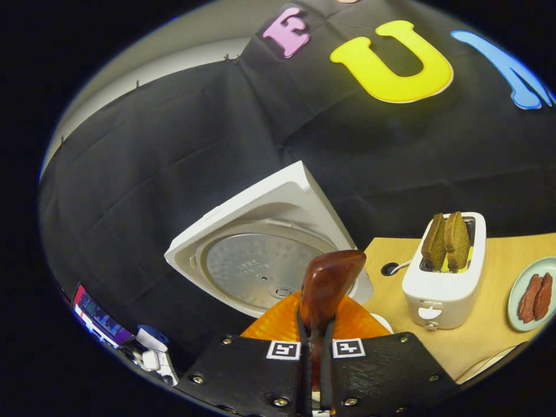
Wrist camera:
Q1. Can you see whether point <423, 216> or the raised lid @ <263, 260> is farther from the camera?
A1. Point <423, 216>

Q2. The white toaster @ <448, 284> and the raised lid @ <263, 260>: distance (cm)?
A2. About 24.5 centimetres

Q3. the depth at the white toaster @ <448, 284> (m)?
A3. About 0.147 metres

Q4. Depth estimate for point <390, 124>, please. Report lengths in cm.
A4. About 37.3 centimetres

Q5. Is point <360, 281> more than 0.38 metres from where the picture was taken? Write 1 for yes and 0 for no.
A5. 0

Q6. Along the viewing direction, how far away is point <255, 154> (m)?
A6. About 0.739 metres

